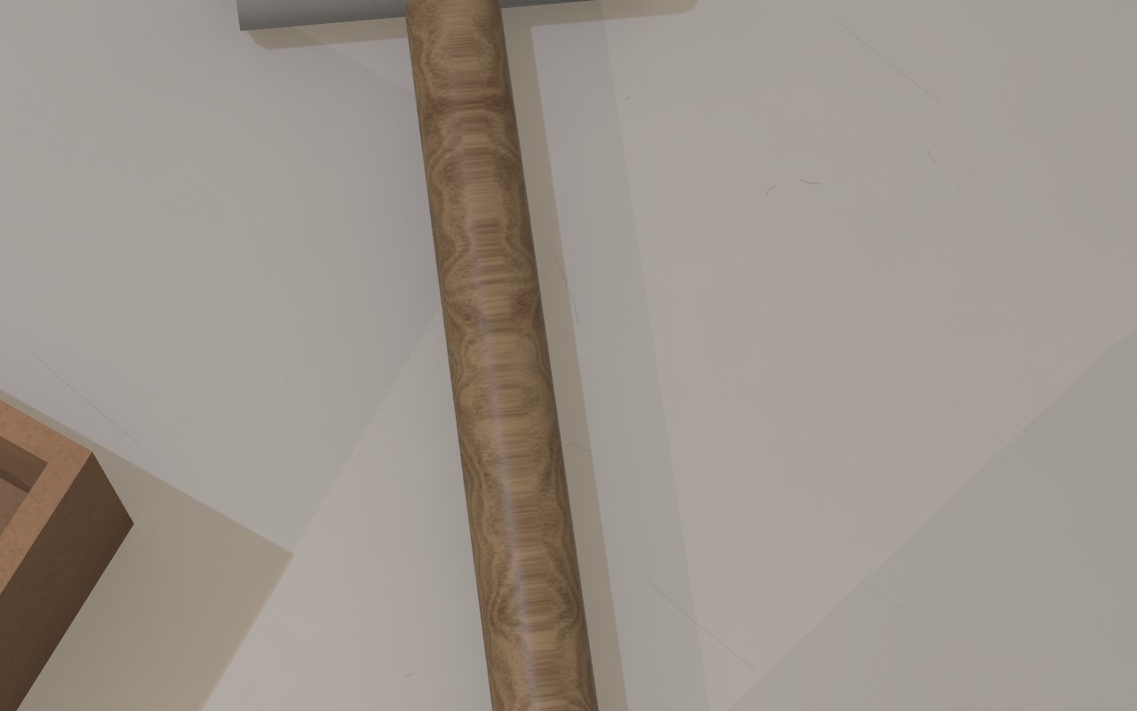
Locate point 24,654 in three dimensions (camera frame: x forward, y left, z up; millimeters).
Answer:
(463, 123, -68)

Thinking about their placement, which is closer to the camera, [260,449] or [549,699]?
[549,699]

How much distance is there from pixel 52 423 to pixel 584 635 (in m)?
0.142

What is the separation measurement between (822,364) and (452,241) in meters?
0.102

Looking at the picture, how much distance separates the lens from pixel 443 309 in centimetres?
50.7

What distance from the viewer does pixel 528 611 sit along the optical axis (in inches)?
18.76

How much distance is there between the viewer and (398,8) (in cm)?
52.8

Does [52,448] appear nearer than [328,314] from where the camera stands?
Yes

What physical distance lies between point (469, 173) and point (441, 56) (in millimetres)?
33

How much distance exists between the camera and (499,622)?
479 mm

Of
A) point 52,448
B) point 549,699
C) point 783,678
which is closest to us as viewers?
point 52,448

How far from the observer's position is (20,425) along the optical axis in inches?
16.81

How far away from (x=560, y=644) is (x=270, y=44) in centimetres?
17.9

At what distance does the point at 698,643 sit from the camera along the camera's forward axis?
0.504 metres

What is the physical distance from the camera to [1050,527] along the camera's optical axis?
1.706 feet

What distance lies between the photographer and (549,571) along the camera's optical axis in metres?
0.480

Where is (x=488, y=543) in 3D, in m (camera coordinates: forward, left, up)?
(0.484, 0.019, -0.044)

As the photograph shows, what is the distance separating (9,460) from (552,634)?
0.425 feet

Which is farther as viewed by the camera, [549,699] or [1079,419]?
[1079,419]

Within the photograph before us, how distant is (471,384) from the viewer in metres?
0.494

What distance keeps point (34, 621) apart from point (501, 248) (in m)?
0.141

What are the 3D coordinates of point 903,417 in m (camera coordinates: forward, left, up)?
(0.525, -0.086, -0.016)

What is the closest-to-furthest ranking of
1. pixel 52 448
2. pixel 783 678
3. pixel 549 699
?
pixel 52 448 → pixel 549 699 → pixel 783 678
